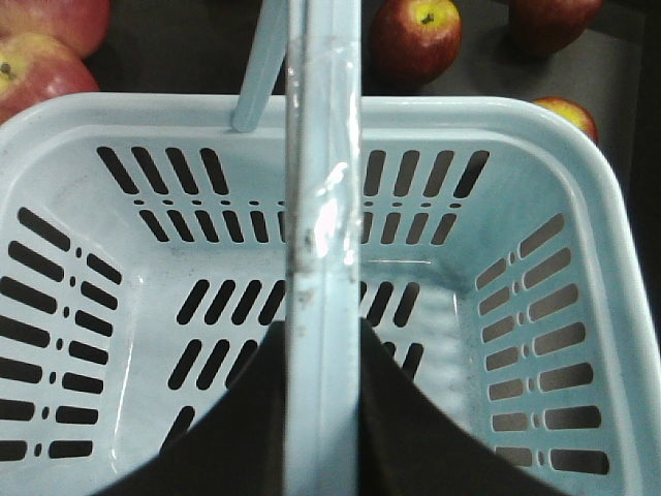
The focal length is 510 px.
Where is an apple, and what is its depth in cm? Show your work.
Position in the image: (414, 33)
Edge pixels: (369, 43), (460, 43)
Apparent size = 460 − 369 = 91 px
True size ≈ 7.3 cm
Distance = focal length × true size ÷ apparent size = 510 × 7.3 ÷ 91 = 40.9 cm
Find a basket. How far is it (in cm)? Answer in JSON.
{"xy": [143, 209], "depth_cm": 30.7}
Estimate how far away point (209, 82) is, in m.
0.463
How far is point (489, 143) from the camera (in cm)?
23.7
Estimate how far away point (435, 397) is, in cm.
31.9
